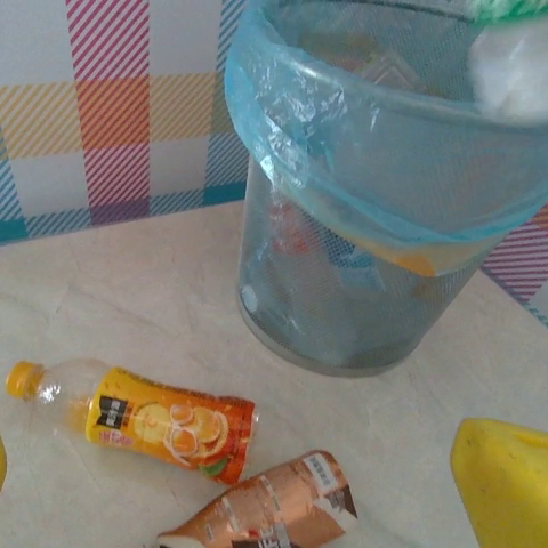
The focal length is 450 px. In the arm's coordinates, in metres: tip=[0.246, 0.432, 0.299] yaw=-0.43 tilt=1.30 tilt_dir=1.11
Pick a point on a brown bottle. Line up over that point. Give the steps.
Brown bottle: at (260, 515)
Where the gripper would land: below the image
Error right in the image ≈ 0.051 m
Error up in the image ≈ 0.068 m
Image right, in the arm's axes = (cos(yaw), sin(yaw)) = (cos(-0.43), sin(-0.43)) = (0.909, -0.417)
Image up, in the arm's axes = (-sin(yaw), cos(yaw)) = (0.417, 0.909)
Move = error right × image right + error up × image up = 0.051 × (0.909, -0.417) + 0.068 × (0.417, 0.909) = (0.075, 0.041) m
Goal = tip + move = (0.246, 0.432) + (0.075, 0.041) = (0.321, 0.473) m
Length of the move = √(0.075² + 0.041²) = 0.085 m
Lined up before moving (within 0.02 m)? 0.085 ≥ 0.02, so no
